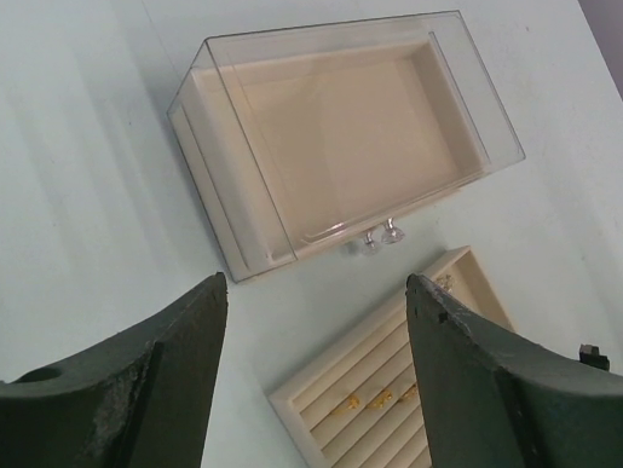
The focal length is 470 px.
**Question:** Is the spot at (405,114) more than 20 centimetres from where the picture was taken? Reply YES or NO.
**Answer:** YES.

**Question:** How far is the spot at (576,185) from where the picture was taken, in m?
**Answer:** 0.596 metres.

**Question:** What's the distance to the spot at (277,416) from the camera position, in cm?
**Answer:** 34.0 centimetres.

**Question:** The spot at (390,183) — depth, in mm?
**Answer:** 381 millimetres.

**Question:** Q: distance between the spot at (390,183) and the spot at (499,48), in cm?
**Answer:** 32.2 centimetres.

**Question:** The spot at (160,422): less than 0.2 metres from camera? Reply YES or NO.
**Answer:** YES.

